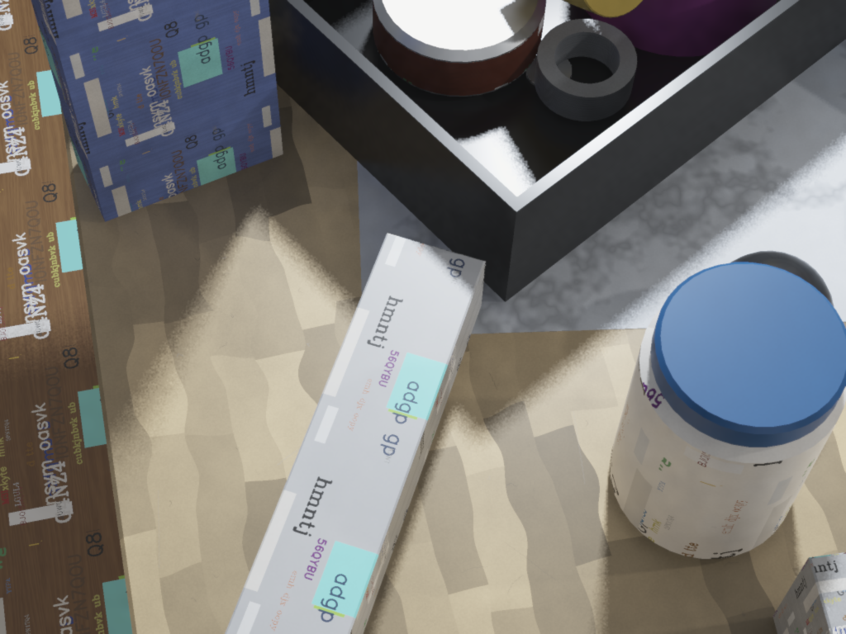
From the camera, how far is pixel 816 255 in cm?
76.3

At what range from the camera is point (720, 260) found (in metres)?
0.760

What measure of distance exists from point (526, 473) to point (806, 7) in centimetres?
25.6

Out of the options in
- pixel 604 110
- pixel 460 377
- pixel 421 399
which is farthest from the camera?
pixel 604 110

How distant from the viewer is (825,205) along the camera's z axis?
77.7cm

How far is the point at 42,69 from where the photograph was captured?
1.579m

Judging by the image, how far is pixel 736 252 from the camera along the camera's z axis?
0.763m

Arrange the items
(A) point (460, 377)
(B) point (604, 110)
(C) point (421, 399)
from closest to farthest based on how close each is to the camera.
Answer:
(C) point (421, 399)
(A) point (460, 377)
(B) point (604, 110)

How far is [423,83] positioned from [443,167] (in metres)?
0.093

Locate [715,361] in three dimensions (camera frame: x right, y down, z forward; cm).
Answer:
(10.7, 1.7, 59.5)

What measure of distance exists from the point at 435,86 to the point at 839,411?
0.913ft

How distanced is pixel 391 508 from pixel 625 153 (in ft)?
0.643

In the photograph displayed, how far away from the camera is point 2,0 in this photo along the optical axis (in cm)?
162.1

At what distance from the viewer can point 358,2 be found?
831 mm

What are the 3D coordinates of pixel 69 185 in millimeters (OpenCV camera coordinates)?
(-329, -123, 1512)

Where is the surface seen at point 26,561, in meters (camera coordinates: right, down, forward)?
(-0.324, 0.200, 1.326)

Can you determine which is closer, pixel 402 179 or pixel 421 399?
pixel 421 399

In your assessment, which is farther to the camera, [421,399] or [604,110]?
[604,110]

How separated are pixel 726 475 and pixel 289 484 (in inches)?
6.86

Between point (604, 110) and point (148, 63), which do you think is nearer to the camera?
point (148, 63)

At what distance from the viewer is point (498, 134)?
0.790 meters

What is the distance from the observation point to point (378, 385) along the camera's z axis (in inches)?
26.72
